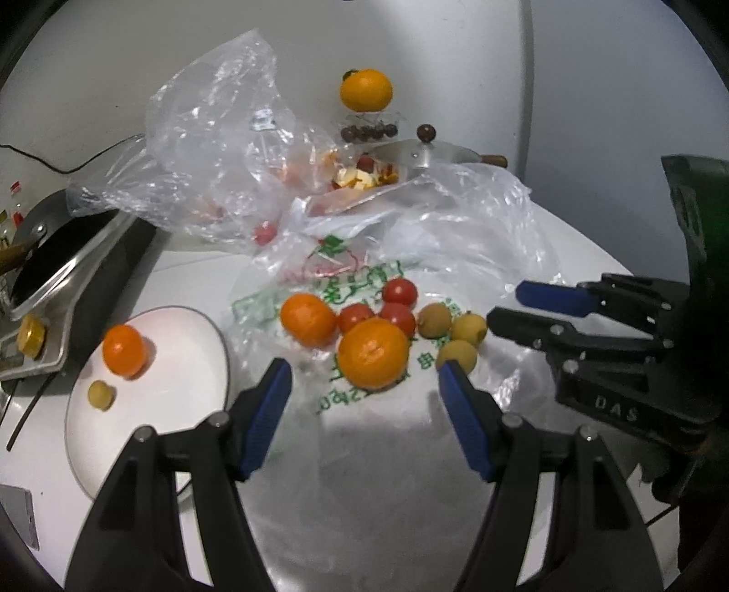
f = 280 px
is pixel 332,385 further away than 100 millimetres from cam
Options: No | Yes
Yes
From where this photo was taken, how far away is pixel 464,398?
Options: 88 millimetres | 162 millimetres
88 millimetres
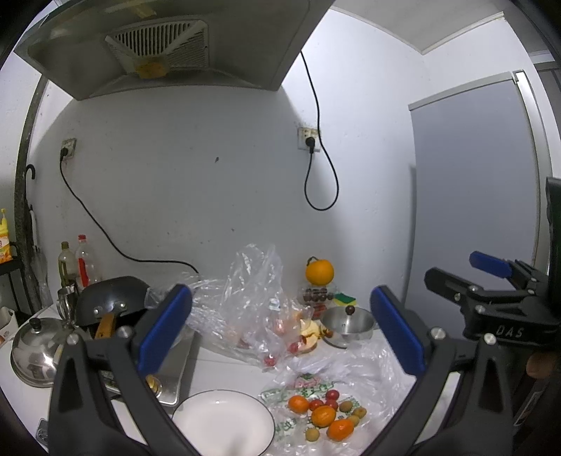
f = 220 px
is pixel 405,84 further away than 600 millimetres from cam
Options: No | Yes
Yes
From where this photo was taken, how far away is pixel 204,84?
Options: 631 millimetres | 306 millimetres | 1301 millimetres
631 millimetres
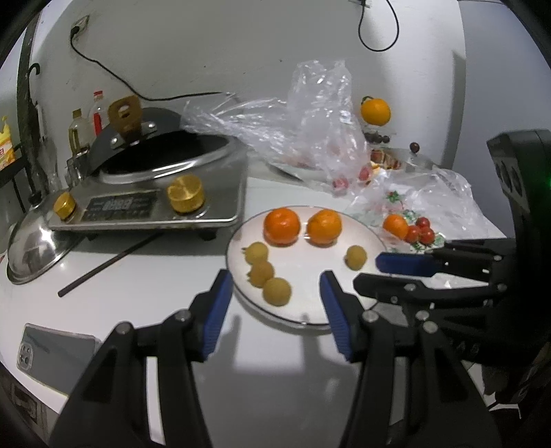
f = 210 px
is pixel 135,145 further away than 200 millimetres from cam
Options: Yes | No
Yes
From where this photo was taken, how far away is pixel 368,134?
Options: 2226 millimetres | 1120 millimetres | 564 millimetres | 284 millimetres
564 millimetres
